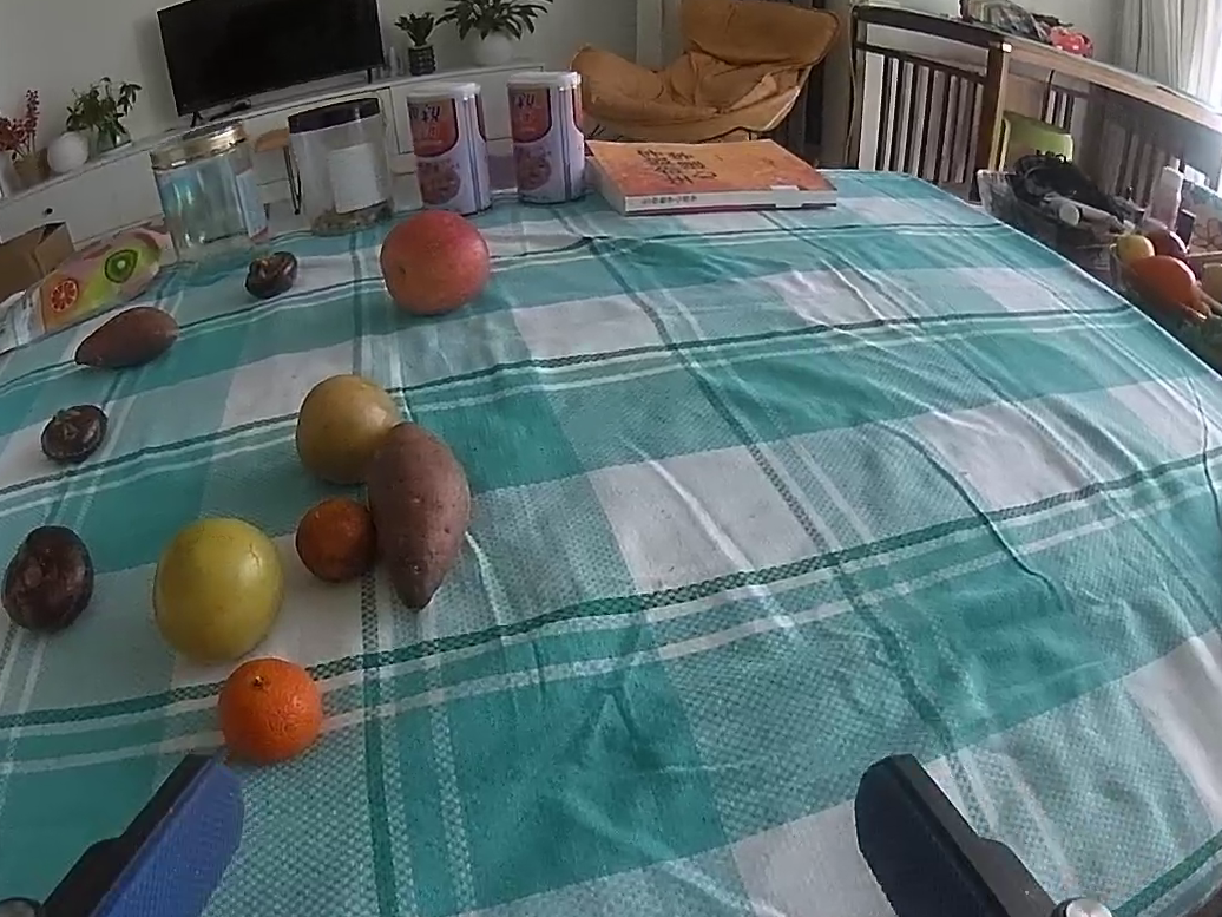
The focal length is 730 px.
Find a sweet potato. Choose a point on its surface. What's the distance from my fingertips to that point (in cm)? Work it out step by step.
Where the fingertips would meet: pixel (551, 751), depth ≈ 12.9 cm
Sweet potato: pixel (419, 488), depth ≈ 26.5 cm
Ahead = object depth − fingertip depth = 26.5 − 12.9 = 13.6 cm
Right of the fingertips ≈ -4.8 cm
Down from the fingertips ≈ -6.0 cm
Total distance = √(ahead² + right² + down²) = √(13.6² + (-4.8)² + (-6.0)²) = 15.6 cm
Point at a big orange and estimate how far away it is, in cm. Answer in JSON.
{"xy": [269, 700], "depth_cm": 21.0}
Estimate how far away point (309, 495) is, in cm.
31.7
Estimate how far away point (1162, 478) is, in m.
0.288
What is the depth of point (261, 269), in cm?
48.8
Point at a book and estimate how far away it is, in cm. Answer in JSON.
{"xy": [642, 178], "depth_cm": 57.0}
